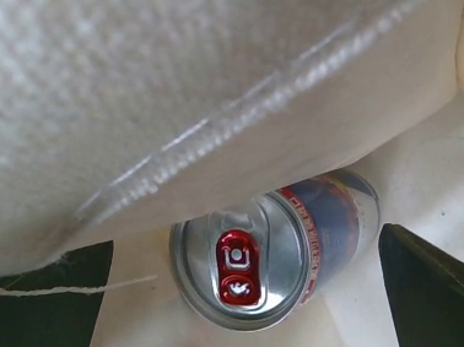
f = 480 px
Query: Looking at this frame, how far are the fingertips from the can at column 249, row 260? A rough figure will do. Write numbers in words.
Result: twelve millimetres
